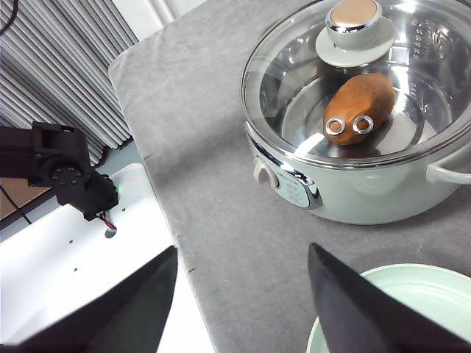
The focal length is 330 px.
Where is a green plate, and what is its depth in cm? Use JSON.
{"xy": [437, 292], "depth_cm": 32.0}
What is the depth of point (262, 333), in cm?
36.1
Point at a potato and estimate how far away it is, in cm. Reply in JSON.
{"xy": [366, 95], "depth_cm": 35.0}
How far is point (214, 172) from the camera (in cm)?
49.5
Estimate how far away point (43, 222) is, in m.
0.556
